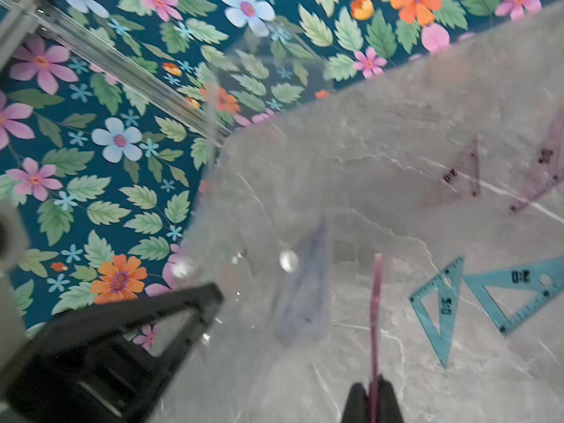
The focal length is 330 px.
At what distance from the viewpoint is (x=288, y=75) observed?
0.654m

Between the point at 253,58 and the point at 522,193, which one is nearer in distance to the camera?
the point at 522,193

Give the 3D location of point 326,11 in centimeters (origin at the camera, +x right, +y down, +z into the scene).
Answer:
(7.1, -28.3, 49.9)

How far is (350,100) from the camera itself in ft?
1.854

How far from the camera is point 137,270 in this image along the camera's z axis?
0.815 metres

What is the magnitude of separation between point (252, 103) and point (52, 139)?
14.67 inches

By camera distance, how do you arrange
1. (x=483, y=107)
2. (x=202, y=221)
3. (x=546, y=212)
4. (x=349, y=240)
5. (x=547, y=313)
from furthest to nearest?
(x=202, y=221), (x=349, y=240), (x=483, y=107), (x=546, y=212), (x=547, y=313)

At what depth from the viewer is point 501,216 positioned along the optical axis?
298mm

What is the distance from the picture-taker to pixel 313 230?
1.668 feet

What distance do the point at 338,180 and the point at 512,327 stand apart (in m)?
0.311

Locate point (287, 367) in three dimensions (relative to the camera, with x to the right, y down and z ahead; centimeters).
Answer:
(1.2, 19.0, 44.5)

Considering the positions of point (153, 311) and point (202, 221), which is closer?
point (153, 311)

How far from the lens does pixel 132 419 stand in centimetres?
20.6

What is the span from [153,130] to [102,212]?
20.5 centimetres

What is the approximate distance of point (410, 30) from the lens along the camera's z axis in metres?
0.466

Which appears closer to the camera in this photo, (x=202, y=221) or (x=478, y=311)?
(x=478, y=311)

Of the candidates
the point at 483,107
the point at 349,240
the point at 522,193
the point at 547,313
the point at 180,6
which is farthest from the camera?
the point at 180,6

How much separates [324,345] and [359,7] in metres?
0.441

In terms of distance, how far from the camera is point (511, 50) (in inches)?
14.14

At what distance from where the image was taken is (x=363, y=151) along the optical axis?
492 millimetres

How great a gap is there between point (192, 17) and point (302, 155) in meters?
0.287

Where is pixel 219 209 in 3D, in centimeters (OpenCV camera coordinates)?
(-12.1, -0.5, 76.2)

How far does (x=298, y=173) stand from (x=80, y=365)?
1.448ft
